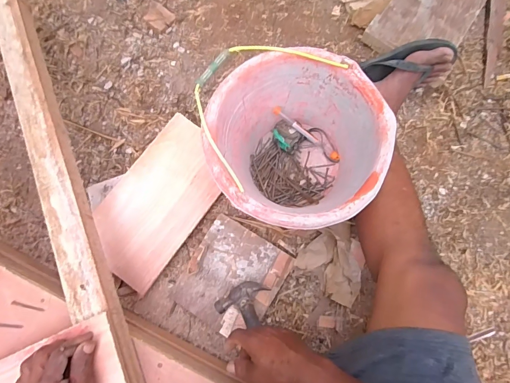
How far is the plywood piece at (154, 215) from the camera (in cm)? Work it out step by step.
Edges: (199, 131), (105, 257)
Physical span ≈ 31.9 cm
Apparent span = √((199 - 105)² + (257 - 131)²) = 157 px
Focal length ≈ 330 px
Depth = focal length · physical span / apparent span = 330 · 31.9 / 157 = 67.1 cm
